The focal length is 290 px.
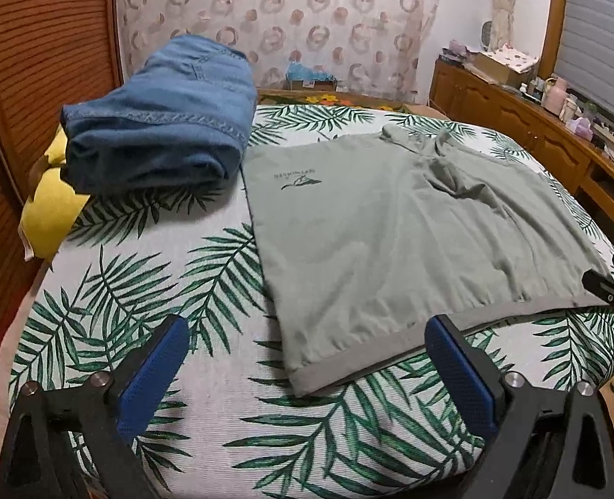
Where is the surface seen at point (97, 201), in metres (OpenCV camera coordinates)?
(-0.207, -0.045, 0.233)

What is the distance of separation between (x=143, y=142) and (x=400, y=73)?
87.63 inches

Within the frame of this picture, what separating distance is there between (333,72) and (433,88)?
823 millimetres

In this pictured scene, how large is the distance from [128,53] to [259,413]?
234.2 centimetres

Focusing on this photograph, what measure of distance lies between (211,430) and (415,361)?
0.117m

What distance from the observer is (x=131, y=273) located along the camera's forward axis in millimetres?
180

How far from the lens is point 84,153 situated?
16.6cm

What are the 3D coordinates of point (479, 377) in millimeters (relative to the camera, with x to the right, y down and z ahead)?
(52, 39, 71)

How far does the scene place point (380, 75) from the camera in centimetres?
184.5

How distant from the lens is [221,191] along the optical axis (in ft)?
0.822

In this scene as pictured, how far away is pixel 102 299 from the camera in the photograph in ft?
0.534

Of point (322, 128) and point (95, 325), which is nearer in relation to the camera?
point (95, 325)

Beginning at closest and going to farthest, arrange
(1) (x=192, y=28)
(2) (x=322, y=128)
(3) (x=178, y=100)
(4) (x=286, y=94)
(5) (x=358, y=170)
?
(3) (x=178, y=100)
(5) (x=358, y=170)
(2) (x=322, y=128)
(4) (x=286, y=94)
(1) (x=192, y=28)

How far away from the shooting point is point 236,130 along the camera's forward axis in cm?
22.4

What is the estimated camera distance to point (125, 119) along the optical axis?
0.589 ft

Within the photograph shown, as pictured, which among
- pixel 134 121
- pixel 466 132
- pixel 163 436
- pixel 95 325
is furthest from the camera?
pixel 466 132

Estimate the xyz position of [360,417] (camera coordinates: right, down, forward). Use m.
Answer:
(0.027, 0.085, 0.130)

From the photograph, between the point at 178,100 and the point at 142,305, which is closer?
the point at 142,305

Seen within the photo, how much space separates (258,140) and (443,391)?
0.309 metres

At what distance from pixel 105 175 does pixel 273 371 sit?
18.8cm

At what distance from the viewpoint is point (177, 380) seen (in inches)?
5.29

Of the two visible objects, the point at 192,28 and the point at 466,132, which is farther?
the point at 192,28

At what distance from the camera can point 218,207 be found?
234mm
